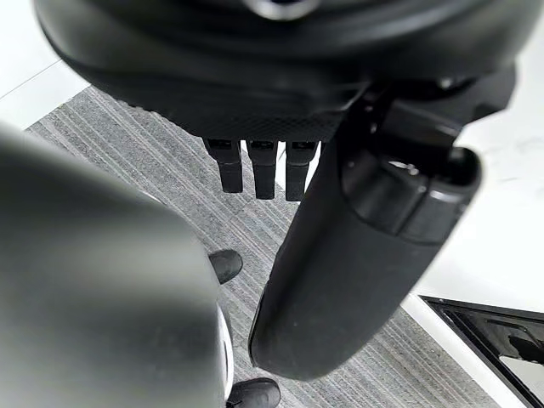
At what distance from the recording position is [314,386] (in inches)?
22.01

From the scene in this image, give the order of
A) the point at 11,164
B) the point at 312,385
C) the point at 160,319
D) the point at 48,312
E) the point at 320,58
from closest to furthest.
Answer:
the point at 320,58 < the point at 48,312 < the point at 160,319 < the point at 11,164 < the point at 312,385

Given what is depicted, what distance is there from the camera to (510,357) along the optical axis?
46.2 centimetres

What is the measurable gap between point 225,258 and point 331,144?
0.52 metres

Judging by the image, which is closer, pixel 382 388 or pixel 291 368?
pixel 291 368

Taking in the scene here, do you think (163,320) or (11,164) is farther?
(11,164)

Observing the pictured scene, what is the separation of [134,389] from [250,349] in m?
0.03

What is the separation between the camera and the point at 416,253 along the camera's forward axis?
4.6 centimetres

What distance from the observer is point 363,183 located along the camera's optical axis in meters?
0.04

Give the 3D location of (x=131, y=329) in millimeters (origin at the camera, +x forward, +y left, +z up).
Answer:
(76, 46, -34)

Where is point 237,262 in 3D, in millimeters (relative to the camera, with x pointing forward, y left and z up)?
(561, 104, -99)

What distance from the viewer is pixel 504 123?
20.6cm

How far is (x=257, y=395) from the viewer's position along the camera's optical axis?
0.52 metres

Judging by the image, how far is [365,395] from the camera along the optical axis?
576mm

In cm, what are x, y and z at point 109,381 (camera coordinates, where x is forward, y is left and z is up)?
(6.3, 4.4, -4.1)

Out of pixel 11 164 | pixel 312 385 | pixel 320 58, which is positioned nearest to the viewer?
pixel 320 58

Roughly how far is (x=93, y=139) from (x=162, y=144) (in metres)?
0.14

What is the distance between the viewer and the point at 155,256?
114mm

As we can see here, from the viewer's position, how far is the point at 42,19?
48mm

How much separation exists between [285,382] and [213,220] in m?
0.39

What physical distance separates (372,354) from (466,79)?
673 mm

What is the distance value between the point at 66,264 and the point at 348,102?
88 millimetres

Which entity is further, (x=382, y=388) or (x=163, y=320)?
(x=382, y=388)
